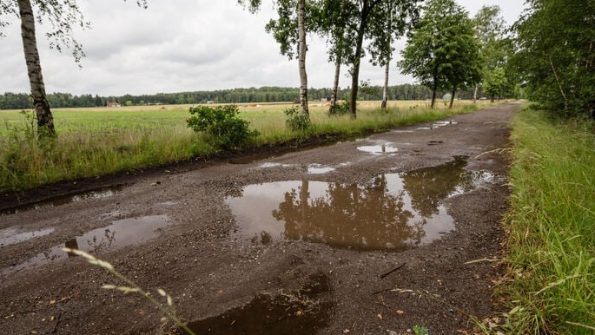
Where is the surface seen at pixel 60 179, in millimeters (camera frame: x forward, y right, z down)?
(5706, -5037, 257)

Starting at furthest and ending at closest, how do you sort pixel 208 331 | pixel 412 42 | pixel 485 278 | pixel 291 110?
pixel 412 42
pixel 291 110
pixel 485 278
pixel 208 331

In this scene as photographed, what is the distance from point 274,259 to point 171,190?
10.7 feet

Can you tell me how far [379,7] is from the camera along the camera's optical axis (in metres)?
13.8

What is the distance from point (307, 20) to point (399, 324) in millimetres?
14681

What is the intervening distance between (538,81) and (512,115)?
40.6ft

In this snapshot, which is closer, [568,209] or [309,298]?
[309,298]

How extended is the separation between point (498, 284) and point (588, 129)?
7075 mm

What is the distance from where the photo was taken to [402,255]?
2980mm

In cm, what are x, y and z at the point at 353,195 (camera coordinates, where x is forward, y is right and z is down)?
(487, 102, 52)

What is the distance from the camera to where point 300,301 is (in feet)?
7.59

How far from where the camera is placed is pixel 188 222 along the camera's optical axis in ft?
12.6

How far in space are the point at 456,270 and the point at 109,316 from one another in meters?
3.21

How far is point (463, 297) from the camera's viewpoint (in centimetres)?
231

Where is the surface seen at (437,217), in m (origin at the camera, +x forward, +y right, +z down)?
(3.93, 2.05, 0.74)

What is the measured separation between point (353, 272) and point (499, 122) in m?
18.4

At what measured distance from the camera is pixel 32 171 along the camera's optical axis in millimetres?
5511

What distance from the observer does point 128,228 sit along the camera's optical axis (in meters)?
3.75

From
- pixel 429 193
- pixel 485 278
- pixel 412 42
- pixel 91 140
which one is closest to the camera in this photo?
pixel 485 278

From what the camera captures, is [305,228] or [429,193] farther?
[429,193]

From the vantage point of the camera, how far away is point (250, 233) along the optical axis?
351 centimetres

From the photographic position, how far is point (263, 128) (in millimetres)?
10744

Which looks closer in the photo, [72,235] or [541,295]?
[541,295]
